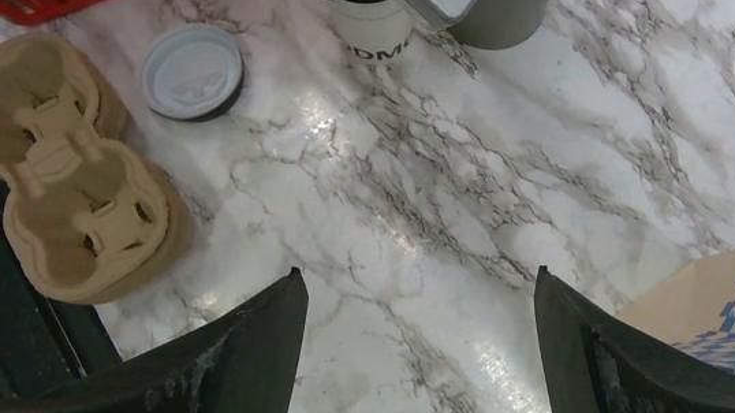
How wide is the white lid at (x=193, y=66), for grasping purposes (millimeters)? Best guess: 92 mm.
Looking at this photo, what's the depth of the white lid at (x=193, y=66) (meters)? 0.47 m from the camera.
